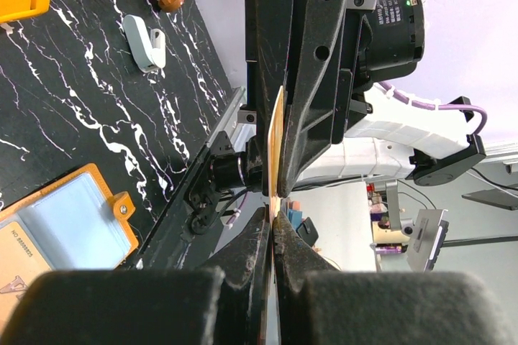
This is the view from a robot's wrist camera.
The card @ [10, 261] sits 21.3cm from the gripper's fingertips.
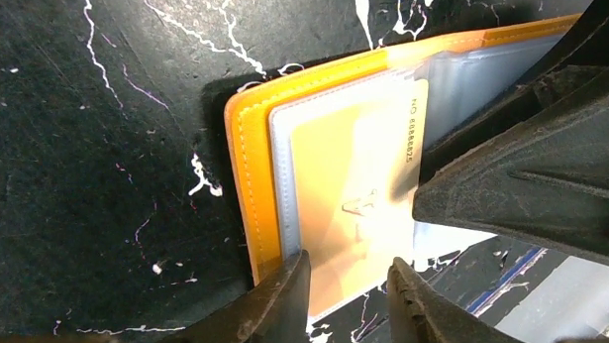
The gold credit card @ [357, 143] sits 4.1cm from the gripper's fingertips.
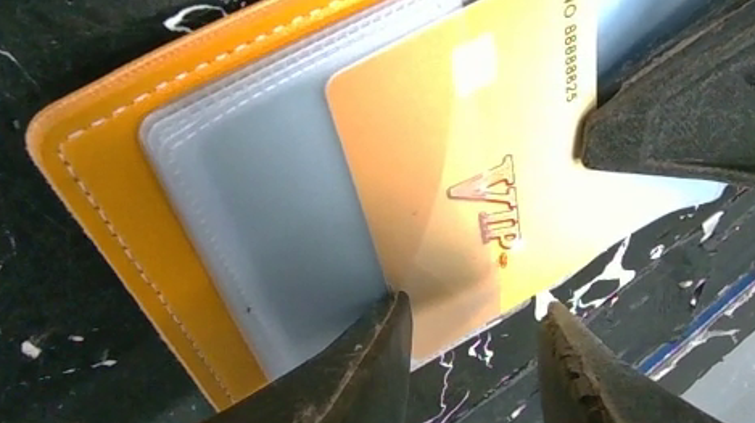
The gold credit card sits 4.5cm from the gripper's fingertips.
